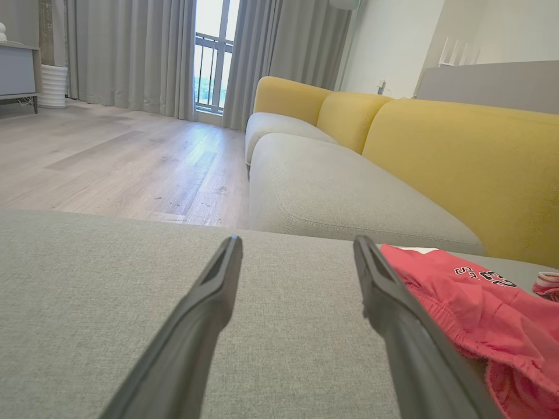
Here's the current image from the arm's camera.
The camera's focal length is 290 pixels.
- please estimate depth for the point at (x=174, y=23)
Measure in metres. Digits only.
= 3.113
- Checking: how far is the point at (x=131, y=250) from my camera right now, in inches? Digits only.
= 12.3
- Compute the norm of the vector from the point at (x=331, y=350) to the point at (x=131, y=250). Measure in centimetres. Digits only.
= 23.1
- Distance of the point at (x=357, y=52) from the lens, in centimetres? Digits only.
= 287.7
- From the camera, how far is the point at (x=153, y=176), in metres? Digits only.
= 1.568
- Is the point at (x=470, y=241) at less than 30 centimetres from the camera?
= no
